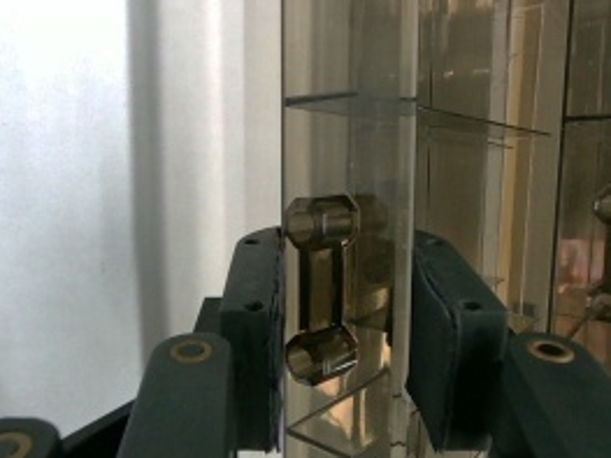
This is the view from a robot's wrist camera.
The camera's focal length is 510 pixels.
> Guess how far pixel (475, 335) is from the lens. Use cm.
7.1 centimeters
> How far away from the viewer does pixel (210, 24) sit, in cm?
13.1 centimeters
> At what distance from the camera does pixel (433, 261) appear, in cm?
8.7 centimeters
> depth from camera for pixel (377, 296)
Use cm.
8.9 centimeters
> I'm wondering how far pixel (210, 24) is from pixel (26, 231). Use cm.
6.9 centimeters
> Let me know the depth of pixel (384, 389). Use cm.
9.0 centimeters
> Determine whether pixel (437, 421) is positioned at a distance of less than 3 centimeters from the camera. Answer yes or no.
no
